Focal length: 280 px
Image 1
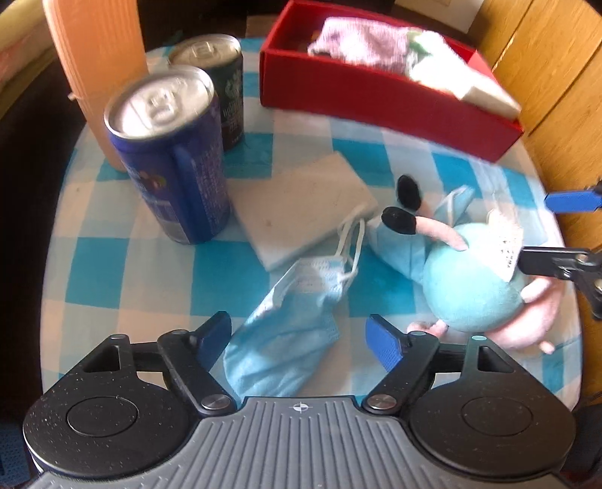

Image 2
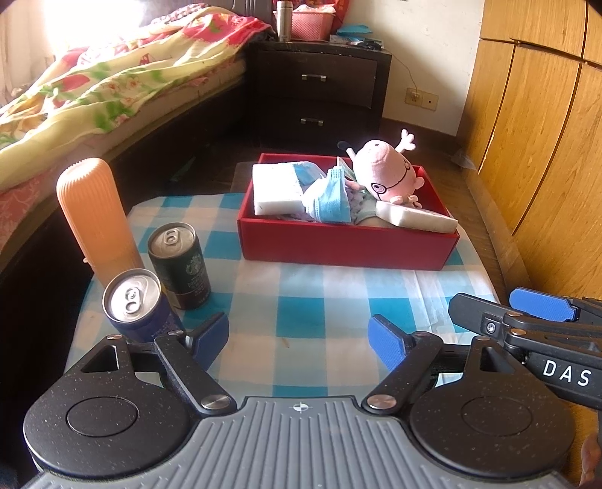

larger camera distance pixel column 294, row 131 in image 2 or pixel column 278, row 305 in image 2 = pixel column 294, row 131 in image 2
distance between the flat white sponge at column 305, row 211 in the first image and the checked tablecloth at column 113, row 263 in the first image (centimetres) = 15.1
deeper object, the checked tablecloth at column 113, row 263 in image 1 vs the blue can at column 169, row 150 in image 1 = checked tablecloth
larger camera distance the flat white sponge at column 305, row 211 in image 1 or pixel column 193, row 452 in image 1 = flat white sponge at column 305, row 211 in image 1
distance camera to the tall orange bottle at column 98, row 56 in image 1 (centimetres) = 10.3
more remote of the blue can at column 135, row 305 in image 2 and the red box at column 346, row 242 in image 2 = red box
